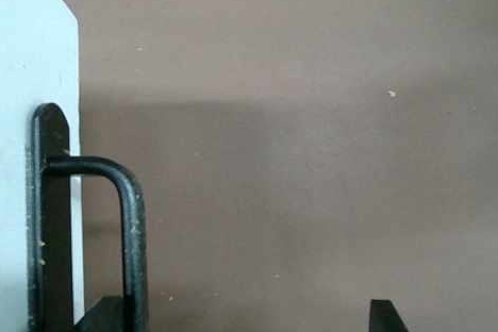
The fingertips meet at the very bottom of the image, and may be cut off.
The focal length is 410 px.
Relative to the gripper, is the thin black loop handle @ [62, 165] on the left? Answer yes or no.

yes

